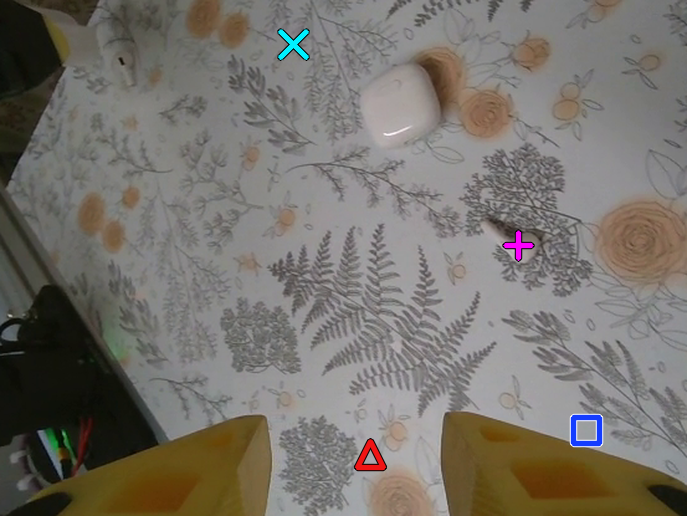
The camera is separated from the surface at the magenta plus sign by ten inches.
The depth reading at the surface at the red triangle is eleven inches.
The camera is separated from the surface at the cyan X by fourteen inches.
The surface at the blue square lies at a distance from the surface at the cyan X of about twelve inches.
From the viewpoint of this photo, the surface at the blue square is nine inches away.
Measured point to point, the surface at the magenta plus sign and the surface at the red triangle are six inches apart.
